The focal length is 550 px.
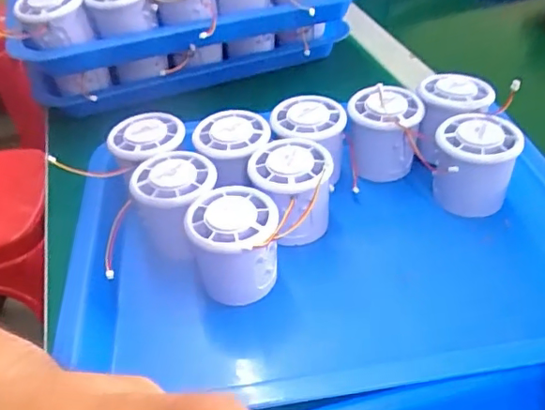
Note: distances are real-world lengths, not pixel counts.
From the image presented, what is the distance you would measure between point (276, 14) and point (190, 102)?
135 millimetres

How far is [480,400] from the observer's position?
274 millimetres

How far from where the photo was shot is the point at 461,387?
276 mm

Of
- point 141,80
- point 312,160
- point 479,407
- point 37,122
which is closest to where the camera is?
point 479,407

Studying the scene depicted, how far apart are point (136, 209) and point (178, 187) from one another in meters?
0.03

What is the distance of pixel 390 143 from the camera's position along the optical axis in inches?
16.19

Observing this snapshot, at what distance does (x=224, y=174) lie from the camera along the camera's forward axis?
0.38m

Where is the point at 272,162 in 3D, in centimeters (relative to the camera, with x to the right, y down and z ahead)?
(0.0, -2.9, 37.3)

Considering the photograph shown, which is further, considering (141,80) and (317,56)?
(317,56)

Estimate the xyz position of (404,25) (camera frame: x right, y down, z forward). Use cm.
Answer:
(20.5, -27.8, 85.4)

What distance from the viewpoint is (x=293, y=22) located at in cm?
51.3

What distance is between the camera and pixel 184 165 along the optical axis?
375 millimetres

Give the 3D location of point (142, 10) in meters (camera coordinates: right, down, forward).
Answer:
(-0.111, -0.165, 0.466)

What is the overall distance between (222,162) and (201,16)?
0.570ft

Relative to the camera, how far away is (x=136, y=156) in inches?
15.43

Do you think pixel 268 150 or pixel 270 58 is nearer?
pixel 268 150

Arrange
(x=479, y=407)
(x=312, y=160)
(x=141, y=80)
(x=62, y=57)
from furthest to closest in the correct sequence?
(x=141, y=80)
(x=62, y=57)
(x=312, y=160)
(x=479, y=407)

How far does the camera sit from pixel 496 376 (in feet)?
0.90

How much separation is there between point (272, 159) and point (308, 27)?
0.703 feet

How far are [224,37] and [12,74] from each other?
1.06 metres

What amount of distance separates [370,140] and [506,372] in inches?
7.65

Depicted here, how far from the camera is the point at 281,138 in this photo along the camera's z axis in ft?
1.29

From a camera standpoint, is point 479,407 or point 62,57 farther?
point 62,57
